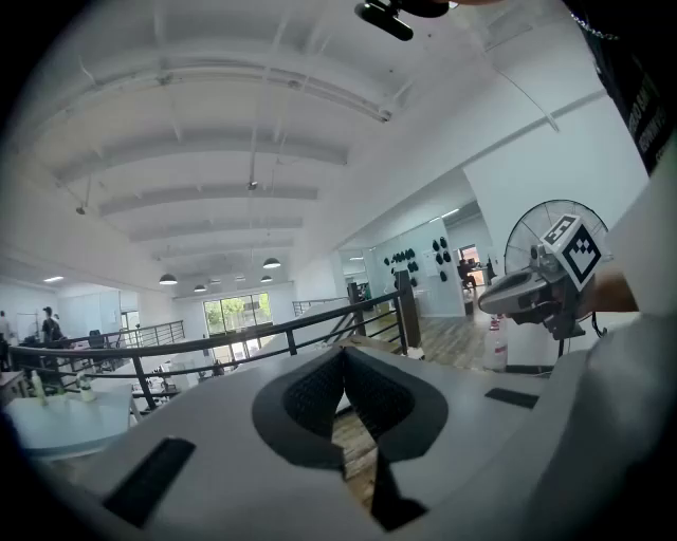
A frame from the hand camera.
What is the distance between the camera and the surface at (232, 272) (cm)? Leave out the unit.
547.9
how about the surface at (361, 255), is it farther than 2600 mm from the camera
yes
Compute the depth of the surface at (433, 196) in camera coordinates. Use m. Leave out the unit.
2.027
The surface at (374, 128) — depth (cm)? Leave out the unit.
208.3
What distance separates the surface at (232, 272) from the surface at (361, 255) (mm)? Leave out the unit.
4898
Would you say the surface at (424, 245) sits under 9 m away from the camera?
yes
